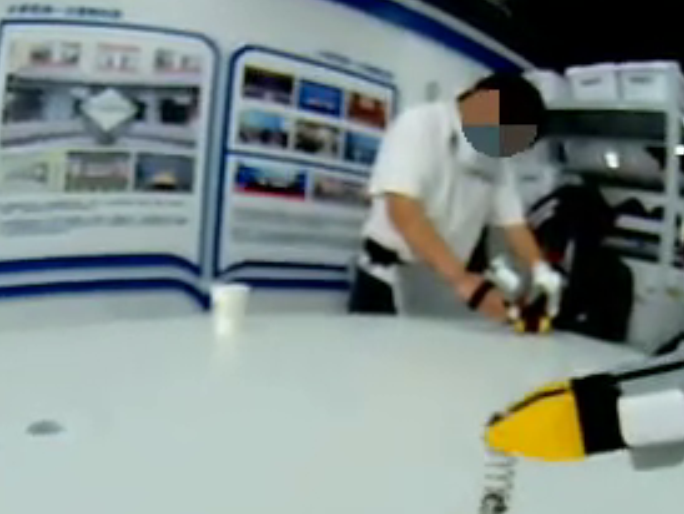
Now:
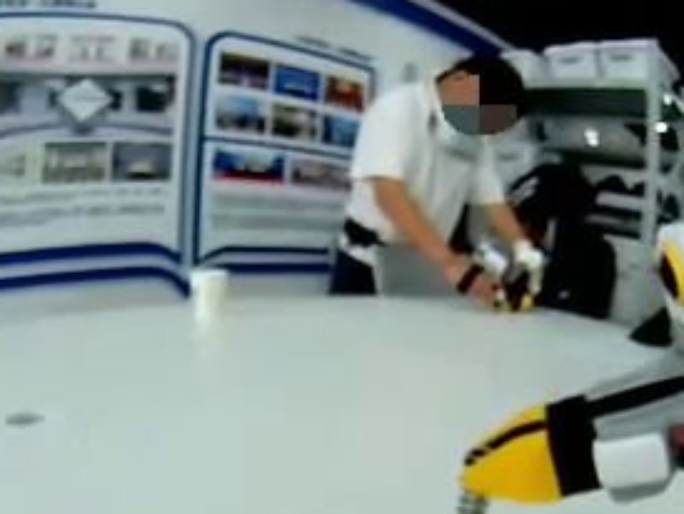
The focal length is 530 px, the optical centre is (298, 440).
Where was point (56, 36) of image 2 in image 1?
[81, 44]
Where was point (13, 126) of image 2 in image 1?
[37, 132]
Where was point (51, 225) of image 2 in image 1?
[72, 233]
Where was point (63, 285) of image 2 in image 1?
[83, 294]
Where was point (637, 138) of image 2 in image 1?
[657, 161]
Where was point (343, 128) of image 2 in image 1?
[364, 145]
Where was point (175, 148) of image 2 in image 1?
[198, 160]
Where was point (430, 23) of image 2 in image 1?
[452, 41]
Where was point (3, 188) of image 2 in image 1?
[25, 194]
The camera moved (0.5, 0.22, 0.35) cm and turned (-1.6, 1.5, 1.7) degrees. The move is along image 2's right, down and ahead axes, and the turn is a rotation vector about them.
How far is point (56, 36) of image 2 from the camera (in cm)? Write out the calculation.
In image 1: (81, 44)
Lens distortion: too large to triangulate
Estimated depth ≈ 148.2 cm
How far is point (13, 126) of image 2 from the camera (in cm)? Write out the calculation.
In image 1: (37, 132)
Lens distortion: too large to triangulate
Estimated depth ≈ 156.5 cm
